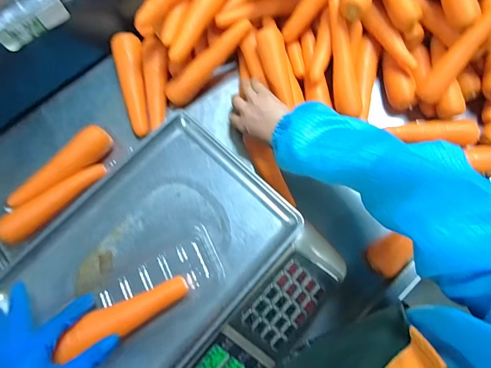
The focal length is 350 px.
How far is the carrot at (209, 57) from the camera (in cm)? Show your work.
Endpoints: (169, 101), (251, 24)
Real span ≈ 19.3 cm
Span in the image = √((251 − 169)² + (101 − 24)²) = 112 px
Distance from the camera = focal length × real span ÷ span in the image = 350 × 19.3 ÷ 112 = 60.3 cm
